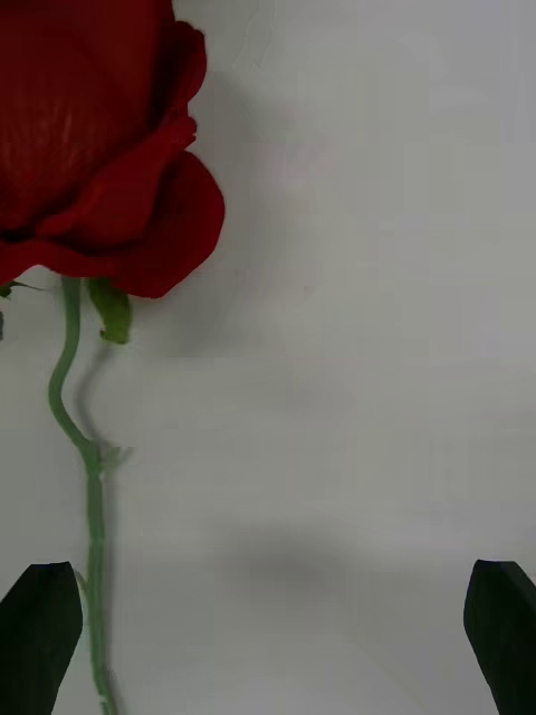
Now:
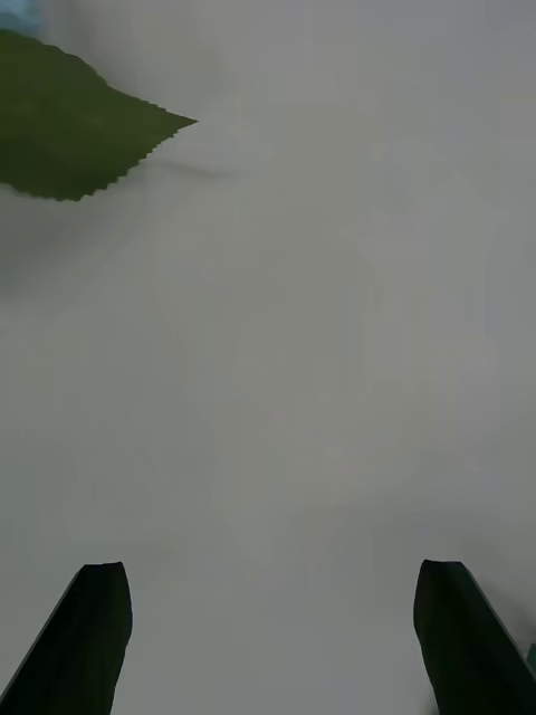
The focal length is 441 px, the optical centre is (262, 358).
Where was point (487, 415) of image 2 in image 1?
out of view
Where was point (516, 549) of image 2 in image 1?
out of view
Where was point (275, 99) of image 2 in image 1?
out of view
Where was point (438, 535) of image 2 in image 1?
out of view
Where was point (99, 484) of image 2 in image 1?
[163, 478]
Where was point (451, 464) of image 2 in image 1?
out of view
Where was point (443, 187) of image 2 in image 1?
out of view
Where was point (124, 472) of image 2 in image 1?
[199, 465]
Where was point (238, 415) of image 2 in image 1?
[385, 397]
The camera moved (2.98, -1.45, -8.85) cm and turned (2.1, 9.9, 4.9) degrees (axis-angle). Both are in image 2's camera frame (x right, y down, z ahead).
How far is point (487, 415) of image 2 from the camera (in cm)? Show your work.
In image 1: out of view, so can't triangulate
Depth by eye ~ 24.9 cm
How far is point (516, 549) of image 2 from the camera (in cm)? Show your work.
In image 1: out of view, so can't triangulate
Depth by eye ~ 27.0 cm
